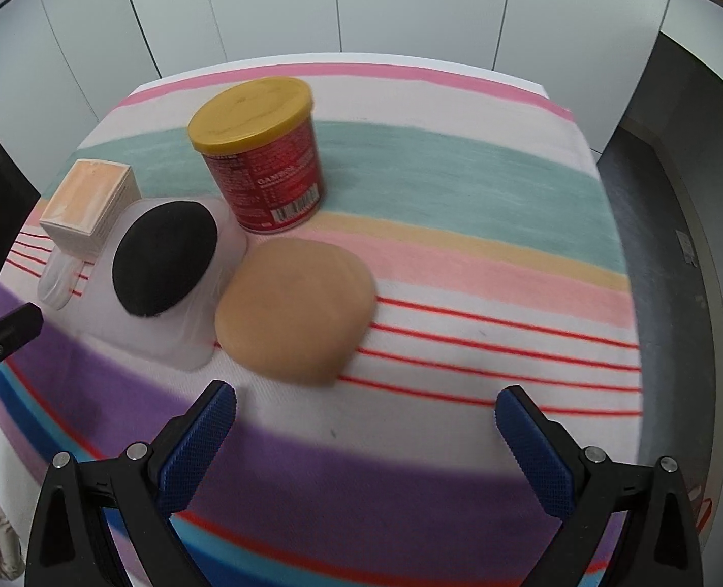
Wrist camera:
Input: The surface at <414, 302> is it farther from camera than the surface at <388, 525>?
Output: yes
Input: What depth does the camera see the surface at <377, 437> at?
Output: 110 mm
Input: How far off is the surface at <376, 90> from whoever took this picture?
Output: 215 mm
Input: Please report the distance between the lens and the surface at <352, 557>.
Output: 88 mm
